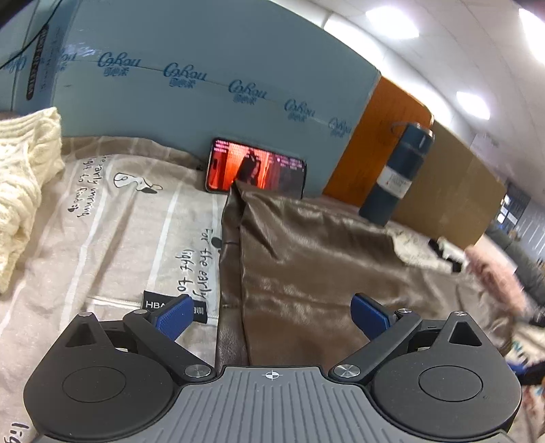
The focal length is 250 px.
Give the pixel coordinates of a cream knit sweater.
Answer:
(24, 177)

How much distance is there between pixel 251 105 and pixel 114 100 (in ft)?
0.698

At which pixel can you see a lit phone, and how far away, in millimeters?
[255,169], 375 millimeters

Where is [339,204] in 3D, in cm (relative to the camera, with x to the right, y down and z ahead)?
(13.2, -5.9, 49.7)

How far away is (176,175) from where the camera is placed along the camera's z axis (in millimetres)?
334

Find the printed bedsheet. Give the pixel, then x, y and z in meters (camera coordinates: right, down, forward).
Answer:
(112, 222), at (-0.155, -0.012, 0.212)

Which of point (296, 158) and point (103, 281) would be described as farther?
point (296, 158)

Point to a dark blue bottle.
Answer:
(399, 174)

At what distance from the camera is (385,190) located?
0.446m

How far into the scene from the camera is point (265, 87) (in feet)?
1.162

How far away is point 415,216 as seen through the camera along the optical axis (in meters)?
0.580

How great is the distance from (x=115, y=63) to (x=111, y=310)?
0.320 metres

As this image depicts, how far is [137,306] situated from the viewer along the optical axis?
0.520ft

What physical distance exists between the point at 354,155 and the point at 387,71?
4.143 m

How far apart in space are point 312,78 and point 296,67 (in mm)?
35

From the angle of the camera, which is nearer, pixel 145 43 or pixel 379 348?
pixel 379 348

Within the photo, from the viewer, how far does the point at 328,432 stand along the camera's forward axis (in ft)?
0.132

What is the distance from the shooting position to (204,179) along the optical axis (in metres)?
0.362

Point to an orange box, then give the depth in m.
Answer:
(371, 143), 0.460 m

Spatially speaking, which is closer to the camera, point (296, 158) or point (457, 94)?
point (296, 158)

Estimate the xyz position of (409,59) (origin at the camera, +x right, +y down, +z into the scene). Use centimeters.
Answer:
(225.8, -288.6, 300.9)

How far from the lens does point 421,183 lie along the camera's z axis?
1.738ft

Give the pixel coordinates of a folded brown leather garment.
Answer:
(307,259)
